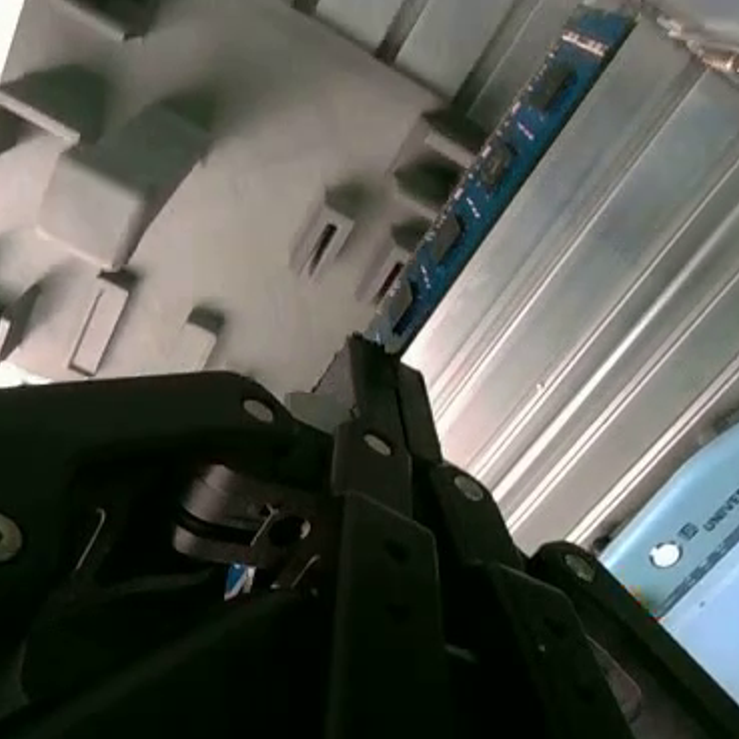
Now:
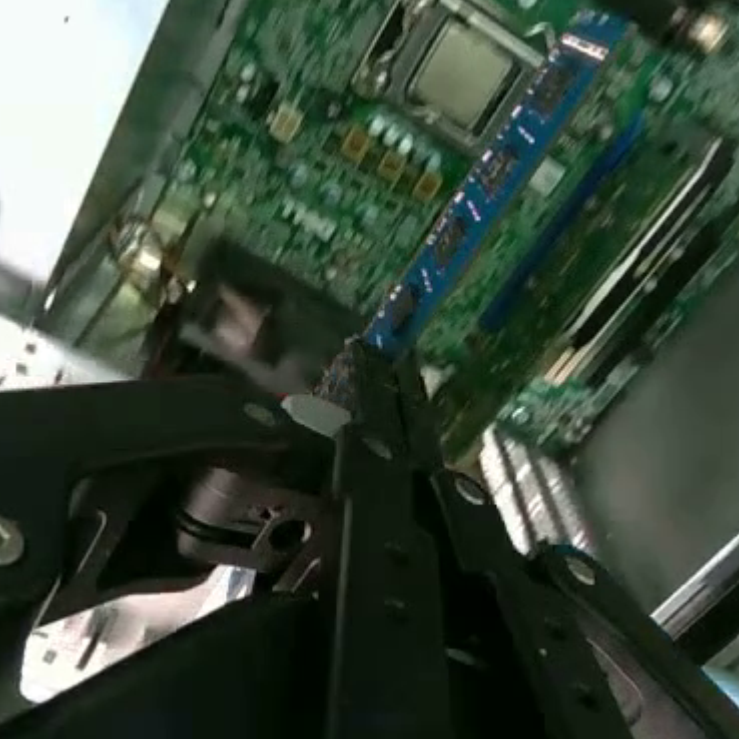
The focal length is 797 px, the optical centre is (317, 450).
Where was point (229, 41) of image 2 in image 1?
out of view
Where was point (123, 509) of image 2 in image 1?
on the gripper
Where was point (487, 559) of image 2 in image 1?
on the gripper
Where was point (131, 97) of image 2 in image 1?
out of view
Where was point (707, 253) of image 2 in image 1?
out of view
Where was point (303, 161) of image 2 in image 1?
out of view
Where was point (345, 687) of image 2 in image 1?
on the gripper
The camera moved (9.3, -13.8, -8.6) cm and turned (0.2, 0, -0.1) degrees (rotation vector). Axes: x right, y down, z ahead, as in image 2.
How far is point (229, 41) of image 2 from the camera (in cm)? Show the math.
Match in image 1: out of view, so can't triangulate
Estimated depth ~ 32.5 cm
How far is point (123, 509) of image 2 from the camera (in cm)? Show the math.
Match in image 1: it moves with the camera, so can't triangulate
Estimated depth ~ 10.1 cm
